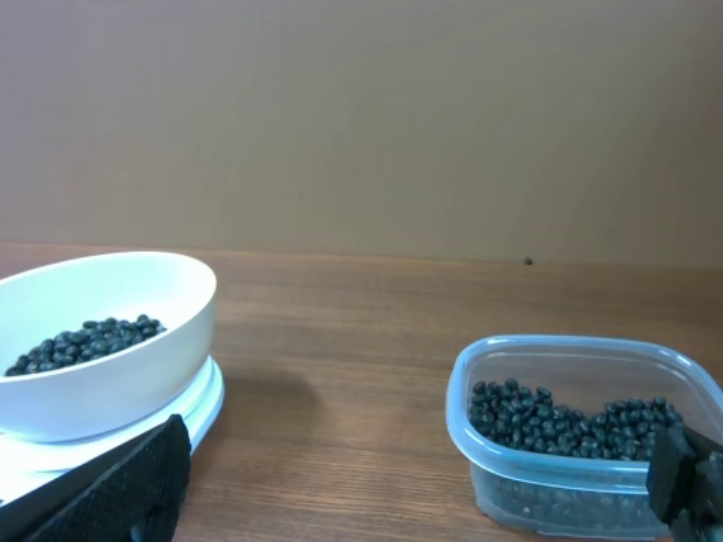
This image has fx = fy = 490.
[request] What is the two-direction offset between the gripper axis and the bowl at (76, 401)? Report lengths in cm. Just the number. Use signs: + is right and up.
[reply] -19.4, -10.5
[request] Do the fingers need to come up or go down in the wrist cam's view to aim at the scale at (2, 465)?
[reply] down
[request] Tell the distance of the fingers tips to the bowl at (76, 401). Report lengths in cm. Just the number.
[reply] 26.1
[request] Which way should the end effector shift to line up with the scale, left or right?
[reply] left
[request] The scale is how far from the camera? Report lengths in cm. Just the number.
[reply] 29.0
